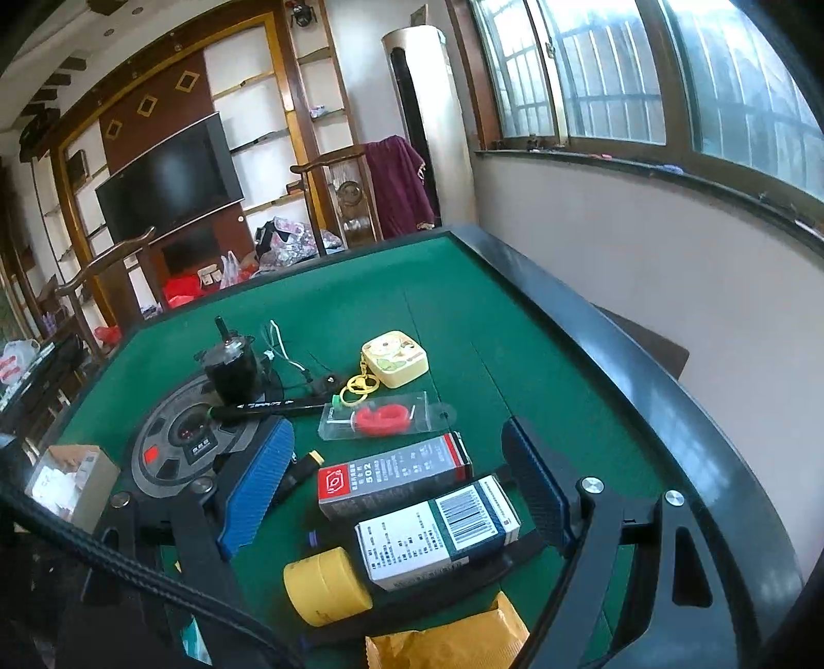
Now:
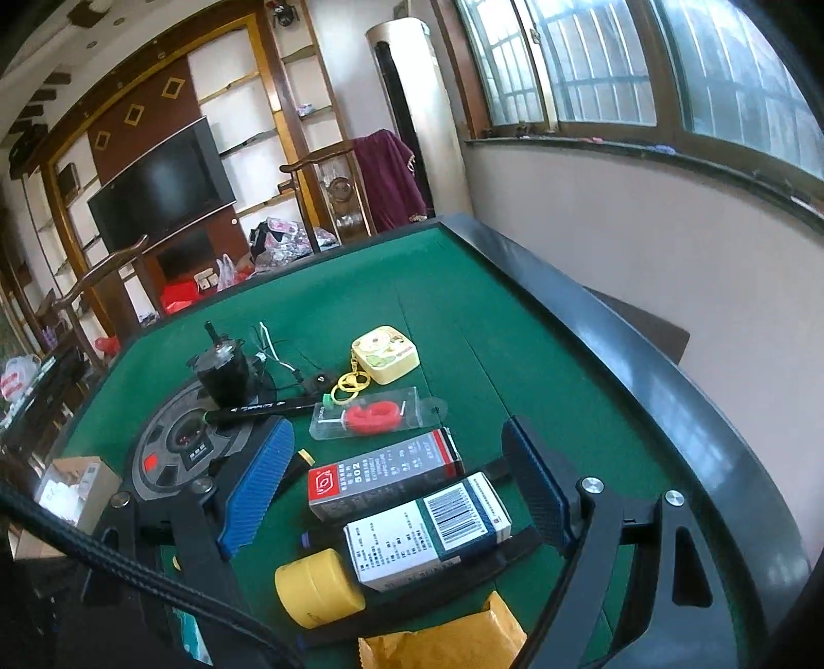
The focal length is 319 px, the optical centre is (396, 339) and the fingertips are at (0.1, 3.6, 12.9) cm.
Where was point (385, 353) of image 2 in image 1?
[395, 358]
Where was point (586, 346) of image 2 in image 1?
[590, 358]
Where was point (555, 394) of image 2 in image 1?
[559, 403]
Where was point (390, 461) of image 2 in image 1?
[401, 463]
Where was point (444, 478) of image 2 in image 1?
[453, 481]
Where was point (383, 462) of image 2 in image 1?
[394, 464]
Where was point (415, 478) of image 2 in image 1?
[426, 480]
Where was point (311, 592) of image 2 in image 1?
[321, 590]
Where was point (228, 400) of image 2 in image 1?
[235, 396]
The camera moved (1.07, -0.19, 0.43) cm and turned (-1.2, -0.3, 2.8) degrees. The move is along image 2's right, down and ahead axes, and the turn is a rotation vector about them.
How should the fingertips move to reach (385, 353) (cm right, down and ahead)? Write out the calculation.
Match in image 1: (395, 358)
Lens distortion: small
Corrected for the turn = (395, 358) rotated by (1.2, 0.3, -2.8) degrees = (397, 351)
Disparity in x = 397 - 385 = 12 px
Pixels from centre = 397 - 396 = 1 px
Depth = (focal length * move right - pixels from centre * move ahead) / disparity = (319 * 1.07 - 1 * 0.43) / 12 = (341.33 - 0.43) / 12 = 340.9 / 12 = 28.4 cm
Right of the camera = (x - centre x) * depth / focal length = (385 - 396) * 28.4 / 319 = -1.0 cm
Down from the camera = (y - centre y) * depth / focal length = (353 - 339) * 28.4 / 319 = 1.2 cm
Offset = (right, down, depth) - fingertips = (-1.0, 1.2, 28.4) - (0.1, 3.6, 12.9) = (-1.1, -2.4, 15.5) cm
Between the fingers? no
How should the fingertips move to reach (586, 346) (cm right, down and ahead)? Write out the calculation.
Match in image 1: (590, 358)
Lens distortion: too large to triangulate
Estimated depth ≈ 23.2 cm
Right of the camera ≈ 15.9 cm
Down from the camera ≈ 0.6 cm
Offset = (right, down, depth) - fingertips = (15.9, 0.6, 23.2) - (0.1, 3.6, 12.9) = (15.8, -3.0, 10.3) cm
Between the fingers? no
